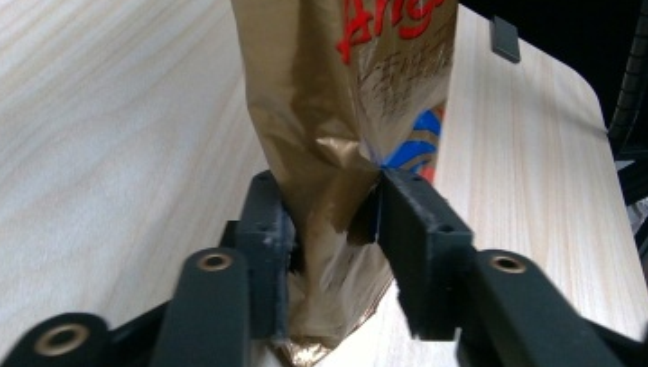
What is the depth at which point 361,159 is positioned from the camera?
79 millimetres

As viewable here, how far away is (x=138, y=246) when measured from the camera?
0.117 m

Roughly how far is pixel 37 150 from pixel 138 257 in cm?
4.8

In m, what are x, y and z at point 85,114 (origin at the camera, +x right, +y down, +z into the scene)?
(-0.083, -0.024, 0.131)

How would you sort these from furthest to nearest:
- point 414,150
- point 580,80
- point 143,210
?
point 580,80, point 143,210, point 414,150

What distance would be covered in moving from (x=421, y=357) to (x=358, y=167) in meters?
0.090

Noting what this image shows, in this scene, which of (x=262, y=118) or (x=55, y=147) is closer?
(x=262, y=118)

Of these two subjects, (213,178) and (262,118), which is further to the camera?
(213,178)

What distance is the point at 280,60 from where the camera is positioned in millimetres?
65

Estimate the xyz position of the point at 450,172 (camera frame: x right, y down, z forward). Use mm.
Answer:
(60, -5, 192)

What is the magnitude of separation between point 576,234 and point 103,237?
0.707 ft

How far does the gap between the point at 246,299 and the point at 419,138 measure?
0.208 ft

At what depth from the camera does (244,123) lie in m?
0.157

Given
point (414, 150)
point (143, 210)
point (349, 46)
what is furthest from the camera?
point (143, 210)

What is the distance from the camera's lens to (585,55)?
33.9 centimetres

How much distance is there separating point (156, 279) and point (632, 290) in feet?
0.725

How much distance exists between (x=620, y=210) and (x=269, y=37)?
0.816 feet

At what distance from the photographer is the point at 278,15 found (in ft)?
0.200

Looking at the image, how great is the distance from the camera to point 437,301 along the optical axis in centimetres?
7.5

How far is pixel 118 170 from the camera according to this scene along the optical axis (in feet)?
0.413

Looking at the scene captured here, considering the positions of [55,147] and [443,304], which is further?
[55,147]

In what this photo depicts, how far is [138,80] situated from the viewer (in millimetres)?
146

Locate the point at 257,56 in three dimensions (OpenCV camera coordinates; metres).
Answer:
(-0.011, -0.022, 0.066)
